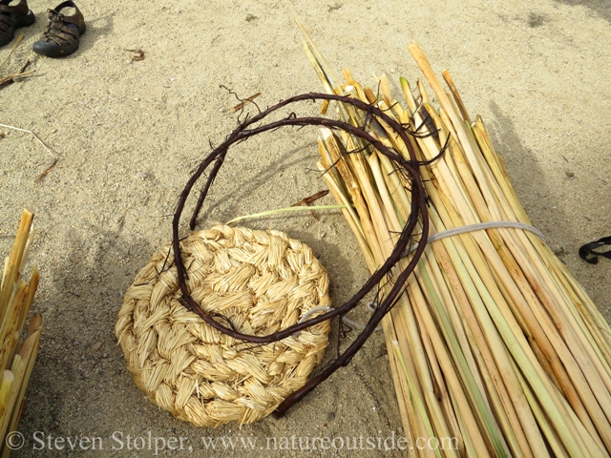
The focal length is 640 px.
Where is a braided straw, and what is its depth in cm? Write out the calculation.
Location: (249, 305)
Endpoints: (138, 385), (316, 260)
Span in pixels = √((316 − 138)² + (385 − 260)²) = 218 px
Actual span ≈ 41.3 cm
Depth = focal length × actual span ÷ span in pixels = 640 × 41.3 ÷ 218 = 121.2 cm
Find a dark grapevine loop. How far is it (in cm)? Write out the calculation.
Location: (372, 281)
Endpoints: (295, 402), (324, 95)
Span in pixels = √((324 − 295)² + (402 − 95)²) = 308 px
Actual span ≈ 53.4 cm
Depth = focal length × actual span ÷ span in pixels = 640 × 53.4 ÷ 308 = 111.0 cm
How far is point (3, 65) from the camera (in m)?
1.853
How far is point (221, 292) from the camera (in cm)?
126.2
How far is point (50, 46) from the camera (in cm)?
183.7
